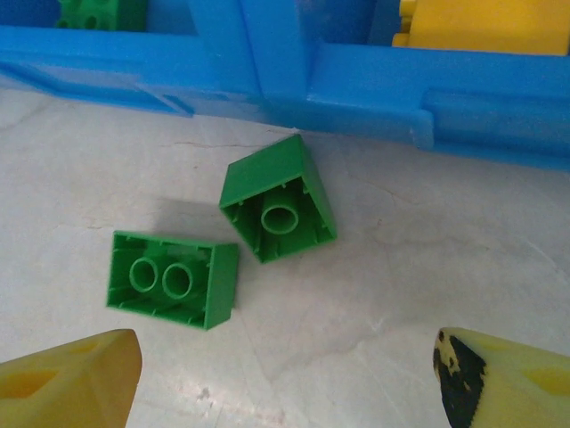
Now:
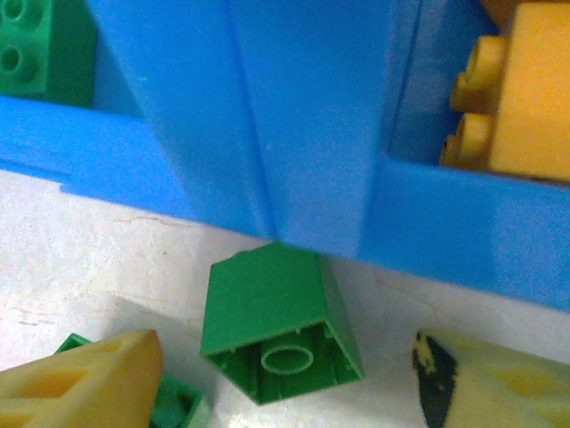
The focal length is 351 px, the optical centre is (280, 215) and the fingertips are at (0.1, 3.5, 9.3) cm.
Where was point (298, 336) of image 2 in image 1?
[285, 195]
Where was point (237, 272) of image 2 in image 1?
[245, 164]
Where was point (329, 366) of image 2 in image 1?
[311, 229]
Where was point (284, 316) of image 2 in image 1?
[274, 176]
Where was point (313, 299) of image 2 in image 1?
[294, 163]
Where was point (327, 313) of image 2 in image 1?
[303, 171]
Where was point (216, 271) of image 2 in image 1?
[231, 167]
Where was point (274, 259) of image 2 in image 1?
[271, 151]
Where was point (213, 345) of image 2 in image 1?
[227, 199]
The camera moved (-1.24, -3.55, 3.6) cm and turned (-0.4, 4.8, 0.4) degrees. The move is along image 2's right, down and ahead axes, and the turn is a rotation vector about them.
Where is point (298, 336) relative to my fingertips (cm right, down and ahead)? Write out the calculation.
Same point in image 1: (285, 195)
Lens distortion: small
With the camera's turn undone = (285, 195) rotated by (0.4, -4.8, -0.4) degrees = (255, 193)
Shift in y = 193 - 336 = -143 px
Pixels from centre = 193 - 215 = -22 px
Depth = (focal length · move down - pixels from centre · move ahead) / shift = (351 · (-3.55) - (-22) · 3.6) / (-143) = (-1246.05 - (-79.2)) / (-143) = -1166.85 / (-143) = 8.2 cm
Right of the camera = (x - centre x) · depth / focal length = (298 - 280) · 8.2 / 351 = 0.4 cm
Down from the camera = (y - centre y) · depth / focal length = (336 - 215) · 8.2 / 351 = 2.8 cm
Offset = (right, down, depth) - fingertips = (0.4, 2.8, 8.2) - (0.1, 3.5, 9.3) = (0.3, -0.7, -1.1) cm
Is that point where the fingertips would close? maybe
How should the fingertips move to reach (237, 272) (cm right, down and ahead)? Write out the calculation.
Same point in image 1: (245, 164)
Lens distortion: small
With the camera's turn undone = (245, 164) rotated by (0.4, -4.8, -0.4) degrees = (215, 161)
Shift in y = 161 - 272 = -111 px
Pixels from centre = 161 - 215 = -54 px
Depth = (focal length · move down - pixels from centre · move ahead) / shift = (351 · (-3.55) - (-54) · 3.6) / (-111) = (-1246.05 - (-194.4)) / (-111) = -1051.65 / (-111) = 9.5 cm
Right of the camera = (x - centre x) · depth / focal length = (237 - 280) · 9.5 / 351 = -1.2 cm
Down from the camera = (y - centre y) · depth / focal length = (272 - 215) · 9.5 / 351 = 1.5 cm
Offset = (right, down, depth) - fingertips = (-1.2, 1.5, 9.5) - (0.1, 3.5, 9.3) = (-1.3, -2.0, 0.2) cm
Is that point where the fingertips would close? maybe
